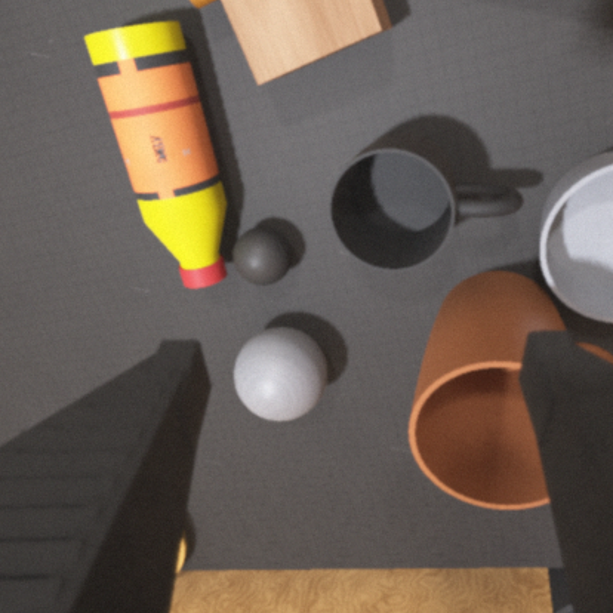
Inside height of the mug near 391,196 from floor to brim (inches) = 2
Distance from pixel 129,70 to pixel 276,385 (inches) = 8
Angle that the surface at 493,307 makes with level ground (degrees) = 87
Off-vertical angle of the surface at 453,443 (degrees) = 1
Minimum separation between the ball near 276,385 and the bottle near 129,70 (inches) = 2
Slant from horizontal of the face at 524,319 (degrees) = 88
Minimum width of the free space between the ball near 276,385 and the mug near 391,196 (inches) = 3
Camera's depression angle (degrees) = 58
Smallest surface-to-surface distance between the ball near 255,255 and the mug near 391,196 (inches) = 2
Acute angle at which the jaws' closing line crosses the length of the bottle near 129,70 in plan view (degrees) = 82
